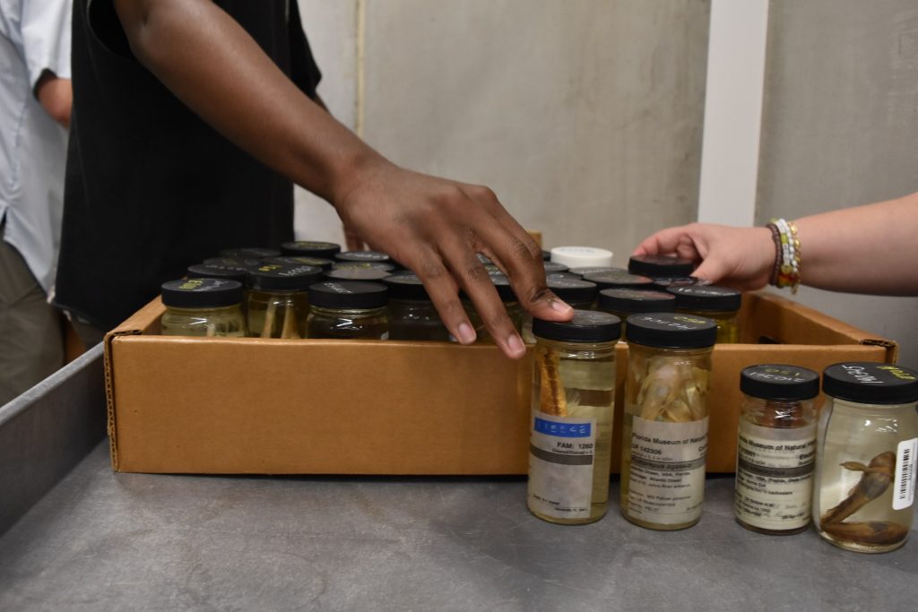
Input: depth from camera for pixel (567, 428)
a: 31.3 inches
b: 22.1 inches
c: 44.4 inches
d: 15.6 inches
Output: a
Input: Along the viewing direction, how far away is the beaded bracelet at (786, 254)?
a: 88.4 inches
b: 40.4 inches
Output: b
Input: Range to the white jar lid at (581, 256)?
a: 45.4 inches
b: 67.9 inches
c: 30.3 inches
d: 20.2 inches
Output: a
